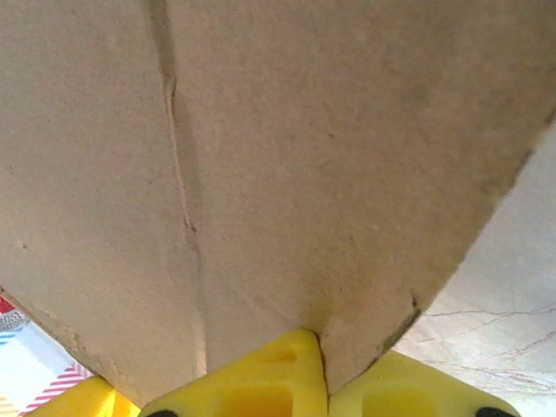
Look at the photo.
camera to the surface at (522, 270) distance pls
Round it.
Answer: 5 in.
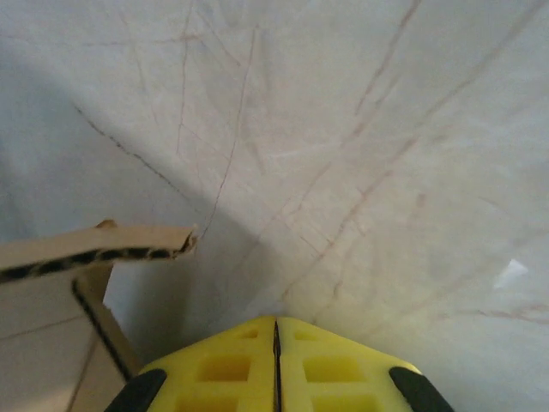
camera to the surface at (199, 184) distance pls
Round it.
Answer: 3 in.
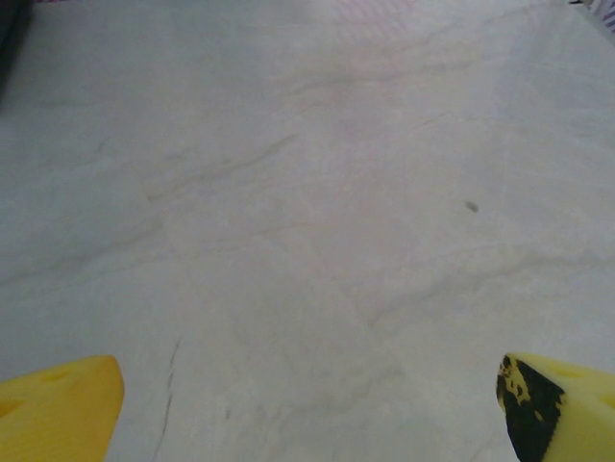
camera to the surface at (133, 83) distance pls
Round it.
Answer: 11 in.
